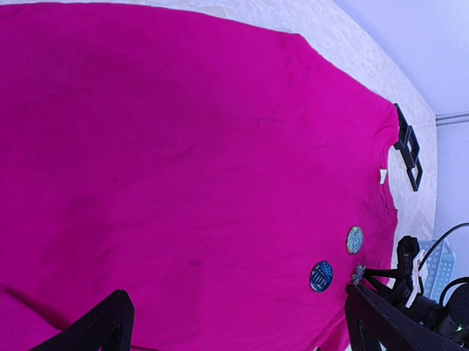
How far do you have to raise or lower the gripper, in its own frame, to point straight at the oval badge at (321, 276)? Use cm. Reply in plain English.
The gripper's vertical error to the oval badge at (321, 276), expressed in its own frame, is 17.1 centimetres down.
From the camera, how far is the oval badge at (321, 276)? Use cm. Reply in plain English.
Depth: 31.3 centimetres.
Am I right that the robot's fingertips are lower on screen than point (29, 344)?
No.
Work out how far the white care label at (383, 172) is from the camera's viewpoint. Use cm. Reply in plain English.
The camera is 38.7 centimetres from the white care label at (383, 172).
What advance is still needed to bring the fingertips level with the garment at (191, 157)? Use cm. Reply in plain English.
16.1 centimetres or so.
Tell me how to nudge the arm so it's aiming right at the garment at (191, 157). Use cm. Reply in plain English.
It needs 4.0 centimetres to the left and 0.0 centimetres up.
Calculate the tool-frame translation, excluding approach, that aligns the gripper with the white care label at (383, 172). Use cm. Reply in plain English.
To line the gripper up with the white care label at (383, 172) in its own frame, it should move 25.6 centimetres to the right and 7.3 centimetres down.
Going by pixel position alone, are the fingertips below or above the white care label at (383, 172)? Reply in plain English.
The fingertips appear below the white care label at (383, 172) in the shot.
